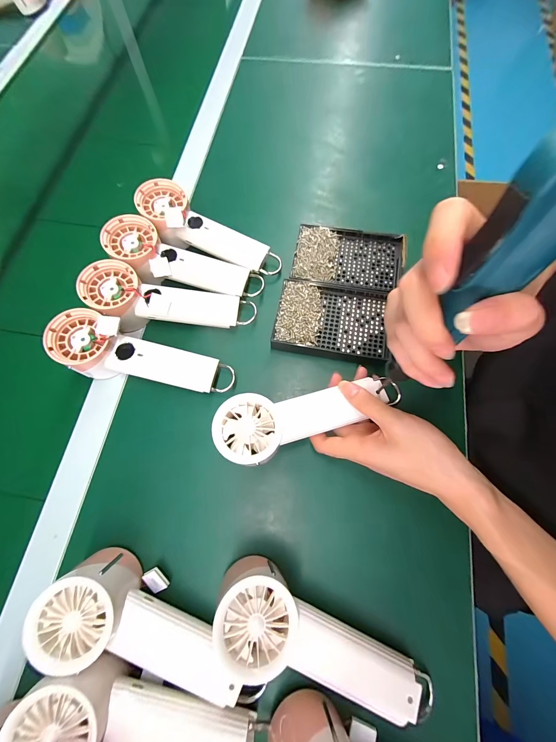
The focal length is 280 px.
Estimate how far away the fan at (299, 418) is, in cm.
26.8
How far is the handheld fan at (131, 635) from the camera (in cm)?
24.0
